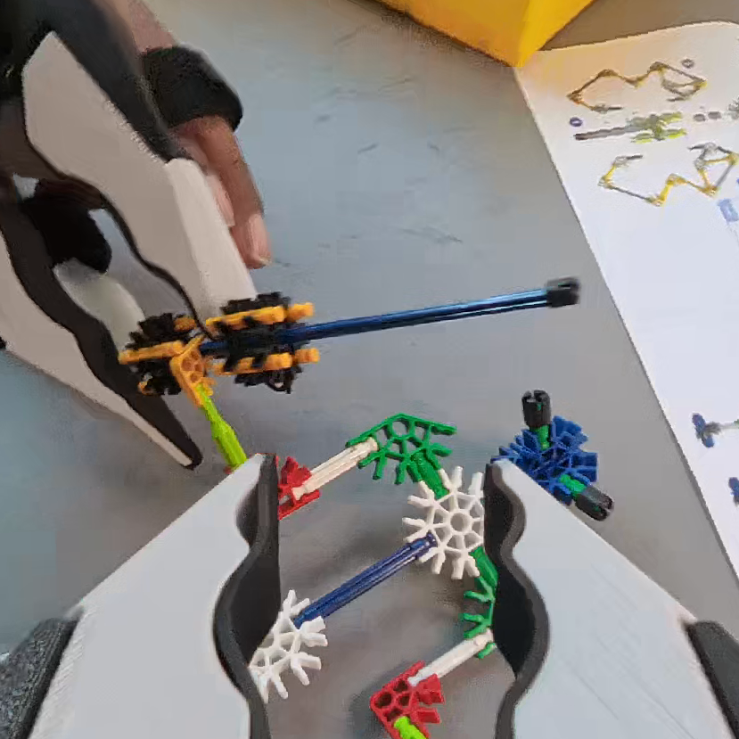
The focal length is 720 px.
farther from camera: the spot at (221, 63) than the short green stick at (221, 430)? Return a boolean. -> true
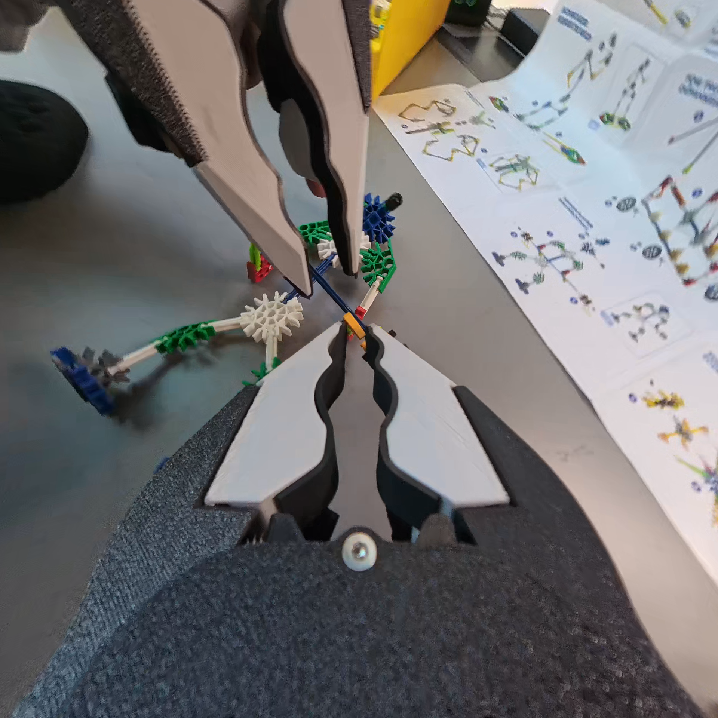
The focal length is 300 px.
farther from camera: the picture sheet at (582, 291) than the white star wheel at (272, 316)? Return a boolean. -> true
